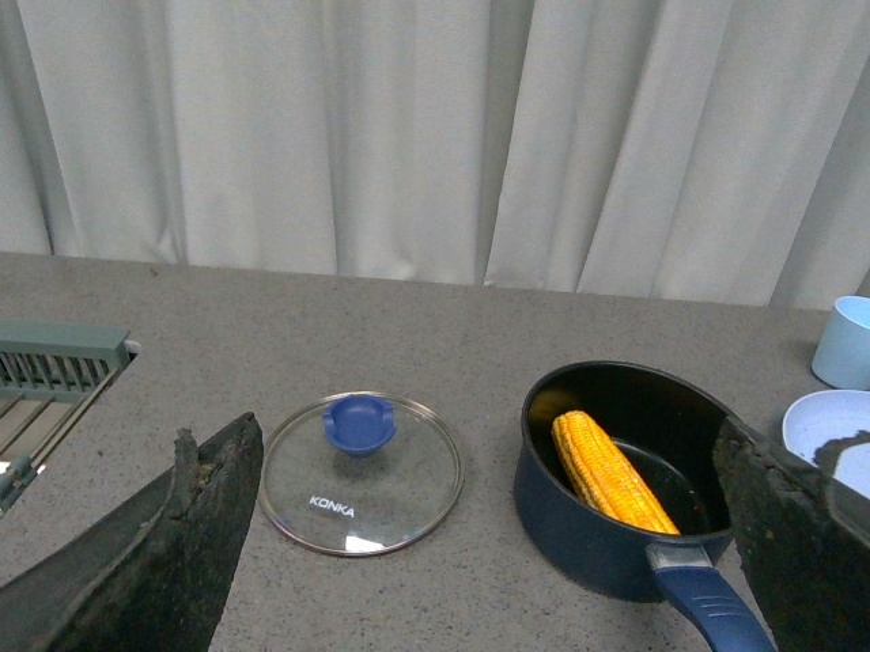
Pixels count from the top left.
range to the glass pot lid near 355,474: 44.2 centimeters
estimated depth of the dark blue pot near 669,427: 44.7 centimeters
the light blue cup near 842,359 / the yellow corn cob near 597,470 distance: 37.3 centimeters
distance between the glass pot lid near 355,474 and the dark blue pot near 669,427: 26.2 centimeters
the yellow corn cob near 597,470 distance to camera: 38.8 centimeters
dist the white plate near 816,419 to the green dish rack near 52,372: 80.2 centimeters
